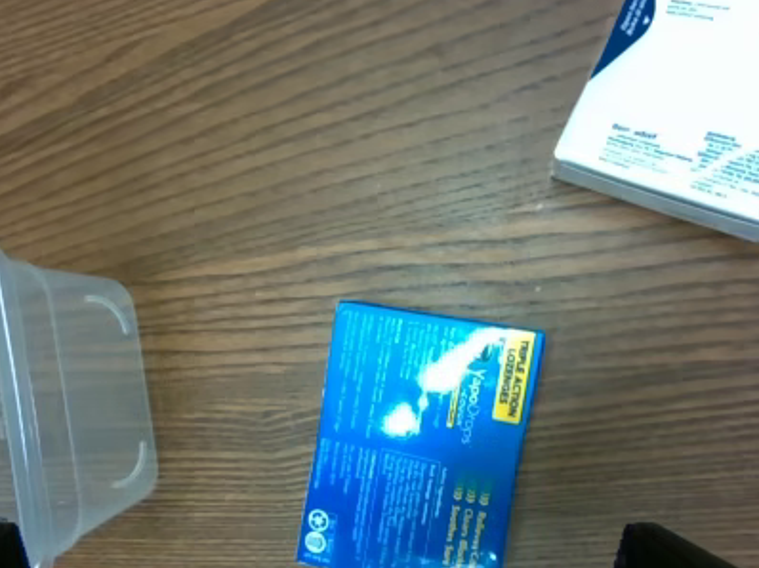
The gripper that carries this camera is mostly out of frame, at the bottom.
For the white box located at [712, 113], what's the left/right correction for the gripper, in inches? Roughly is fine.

5 to the right

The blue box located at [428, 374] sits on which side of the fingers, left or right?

right

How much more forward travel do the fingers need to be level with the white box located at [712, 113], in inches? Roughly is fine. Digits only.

6

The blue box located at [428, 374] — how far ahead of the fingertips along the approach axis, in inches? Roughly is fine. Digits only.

6

